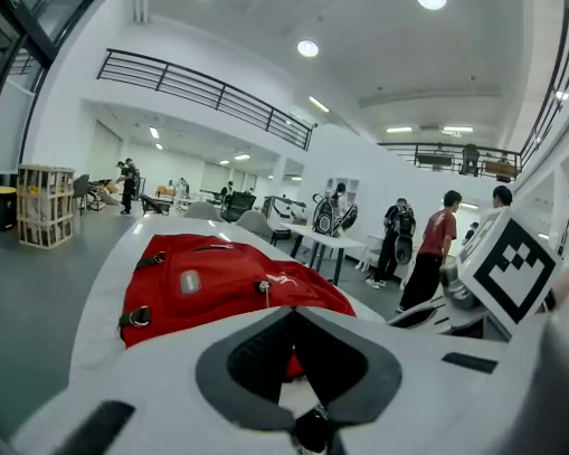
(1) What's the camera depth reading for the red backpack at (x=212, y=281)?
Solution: ~0.20 m.
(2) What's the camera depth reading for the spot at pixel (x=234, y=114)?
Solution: ~3.86 m.
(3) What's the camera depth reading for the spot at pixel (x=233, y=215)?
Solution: ~3.13 m.
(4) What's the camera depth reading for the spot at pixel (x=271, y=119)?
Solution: ~4.35 m.
